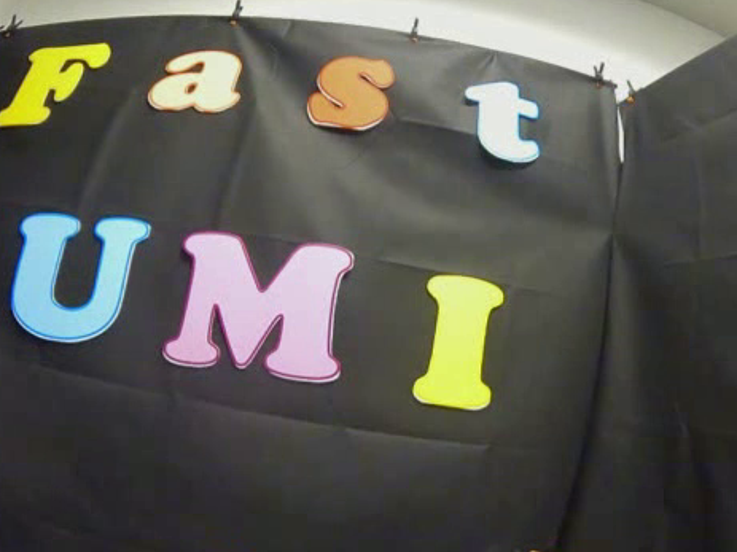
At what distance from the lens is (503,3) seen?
141.1 centimetres

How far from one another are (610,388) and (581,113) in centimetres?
78.4

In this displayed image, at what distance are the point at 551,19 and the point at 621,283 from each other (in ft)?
3.53

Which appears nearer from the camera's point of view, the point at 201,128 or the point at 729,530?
the point at 729,530

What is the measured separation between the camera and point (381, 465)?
97.0 centimetres

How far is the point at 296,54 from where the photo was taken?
1194 millimetres

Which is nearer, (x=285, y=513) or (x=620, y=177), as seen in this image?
(x=285, y=513)

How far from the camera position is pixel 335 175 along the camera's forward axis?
3.662 ft

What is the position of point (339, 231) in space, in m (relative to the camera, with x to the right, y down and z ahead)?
(-0.061, -0.109, 1.080)

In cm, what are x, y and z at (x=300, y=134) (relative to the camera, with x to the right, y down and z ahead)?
(-15.9, -37.7, 113.8)

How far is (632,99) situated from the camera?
3.662 ft

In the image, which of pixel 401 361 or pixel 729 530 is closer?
pixel 729 530

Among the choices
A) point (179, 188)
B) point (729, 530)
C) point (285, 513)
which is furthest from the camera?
point (179, 188)

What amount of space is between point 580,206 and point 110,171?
1.10 metres

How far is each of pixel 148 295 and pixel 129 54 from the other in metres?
0.78

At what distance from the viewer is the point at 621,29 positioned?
1.47m

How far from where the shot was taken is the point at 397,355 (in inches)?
40.19

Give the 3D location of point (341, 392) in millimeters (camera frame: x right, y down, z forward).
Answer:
(-56, 264, 1001)

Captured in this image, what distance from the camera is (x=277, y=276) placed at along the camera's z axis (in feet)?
3.45

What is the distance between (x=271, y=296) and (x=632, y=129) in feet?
3.18

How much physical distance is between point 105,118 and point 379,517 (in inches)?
49.17

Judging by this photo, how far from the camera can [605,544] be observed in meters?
0.84

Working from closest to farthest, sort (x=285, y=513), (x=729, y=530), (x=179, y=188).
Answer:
(x=729, y=530), (x=285, y=513), (x=179, y=188)
